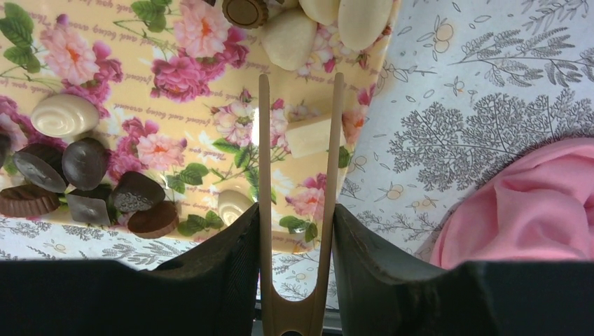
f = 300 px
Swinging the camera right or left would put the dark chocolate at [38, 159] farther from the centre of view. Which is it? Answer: Right.
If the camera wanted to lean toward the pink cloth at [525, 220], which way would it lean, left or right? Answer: Right.
